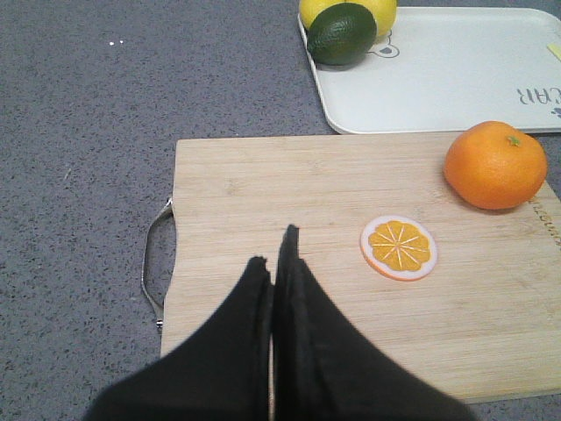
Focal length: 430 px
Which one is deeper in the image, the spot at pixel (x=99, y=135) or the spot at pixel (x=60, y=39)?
The spot at pixel (x=60, y=39)
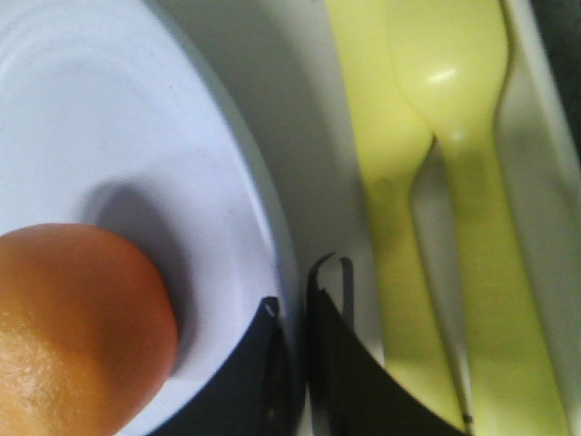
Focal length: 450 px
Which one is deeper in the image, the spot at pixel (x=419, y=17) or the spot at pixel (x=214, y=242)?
The spot at pixel (x=214, y=242)
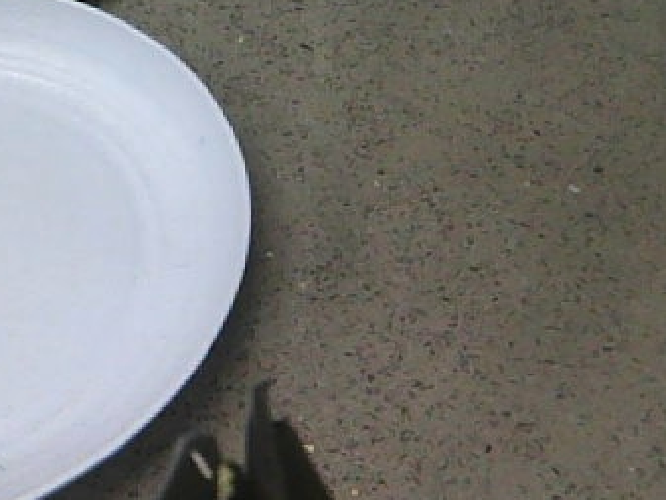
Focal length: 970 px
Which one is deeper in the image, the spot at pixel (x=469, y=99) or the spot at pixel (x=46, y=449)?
The spot at pixel (x=469, y=99)
